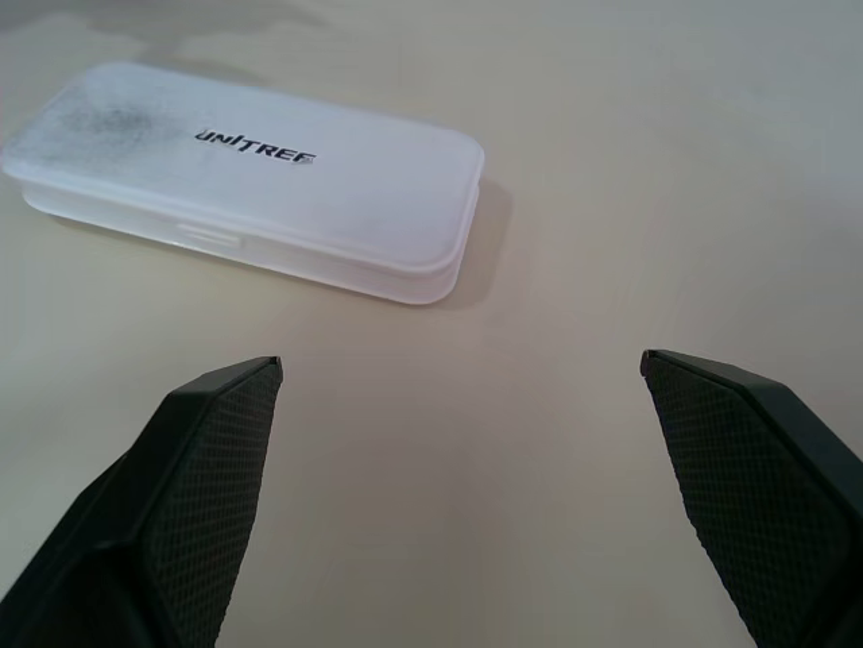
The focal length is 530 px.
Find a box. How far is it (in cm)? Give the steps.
Position in the image: (258, 169)
Endpoints: (31, 121), (469, 226)
Apparent size = sqrt((469 - 31)^2 + (226 - 121)^2) = 450 px
Physical size: about 17.0 cm
Distance from the camera = focal length * physical size / apparent size = 530 * 17.0 / 450 = 20.0 cm
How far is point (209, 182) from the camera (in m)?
0.19
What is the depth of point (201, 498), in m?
0.07
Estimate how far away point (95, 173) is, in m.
0.19
